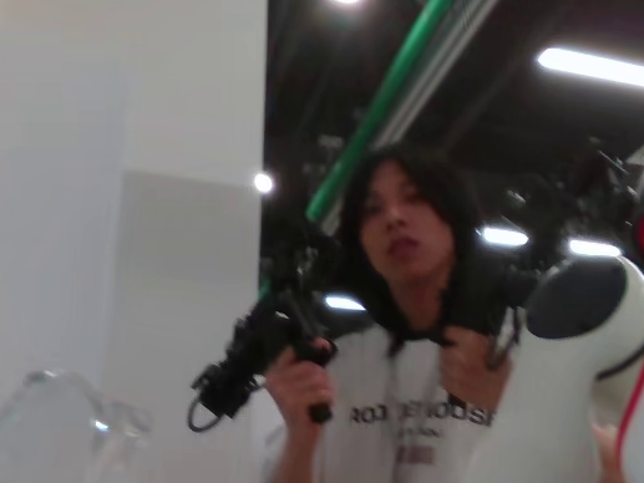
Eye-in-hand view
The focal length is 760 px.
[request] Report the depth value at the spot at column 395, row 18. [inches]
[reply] 158.0 in
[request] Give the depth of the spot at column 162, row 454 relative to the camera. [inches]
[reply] 67.1 in
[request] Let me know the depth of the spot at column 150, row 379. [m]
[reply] 1.765 m
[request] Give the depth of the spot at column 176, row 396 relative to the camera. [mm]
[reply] 1767 mm
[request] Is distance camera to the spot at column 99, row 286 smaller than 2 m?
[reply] yep
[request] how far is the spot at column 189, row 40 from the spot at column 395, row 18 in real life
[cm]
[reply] 209.1 cm
